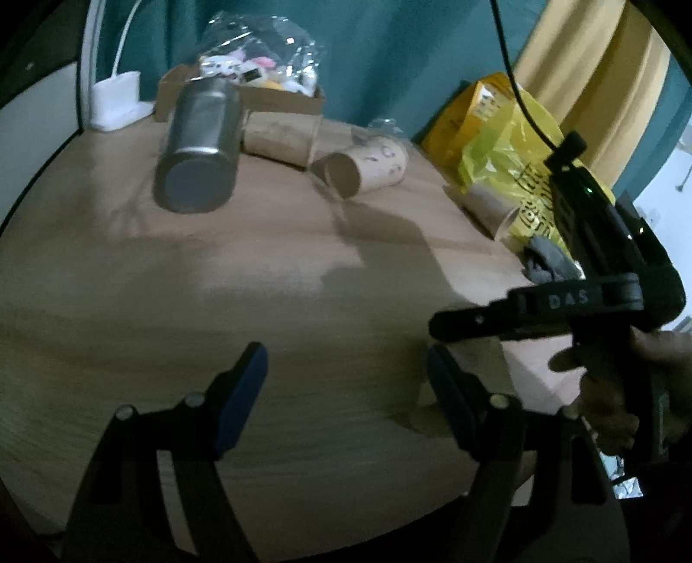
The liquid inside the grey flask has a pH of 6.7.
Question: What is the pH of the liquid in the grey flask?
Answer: The liquid in the grey flask has a pH of 6.7.

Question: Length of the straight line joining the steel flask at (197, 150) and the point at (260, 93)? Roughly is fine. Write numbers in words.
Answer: Twenty-one centimetres

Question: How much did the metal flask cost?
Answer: I can't tell from a photo.

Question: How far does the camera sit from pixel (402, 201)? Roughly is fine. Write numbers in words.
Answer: Thirty-three centimetres

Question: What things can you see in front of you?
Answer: I can see a grey metal flask, several paper cups, a cardboard box with a clear plastic bag on it, yellow bags, a white device with a cable, curtains, and a hand holding a black gripper device on a wooden table.

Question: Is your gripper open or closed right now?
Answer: My gripper is open, with its two fingers spread apart.

